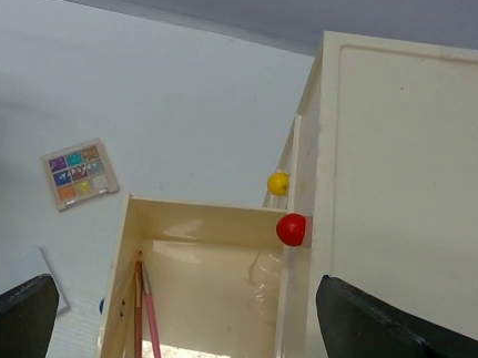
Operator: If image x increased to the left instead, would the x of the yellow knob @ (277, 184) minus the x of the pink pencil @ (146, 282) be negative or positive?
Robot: Negative.
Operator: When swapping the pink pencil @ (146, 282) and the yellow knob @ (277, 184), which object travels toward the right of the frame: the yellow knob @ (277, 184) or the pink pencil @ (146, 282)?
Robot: The pink pencil.
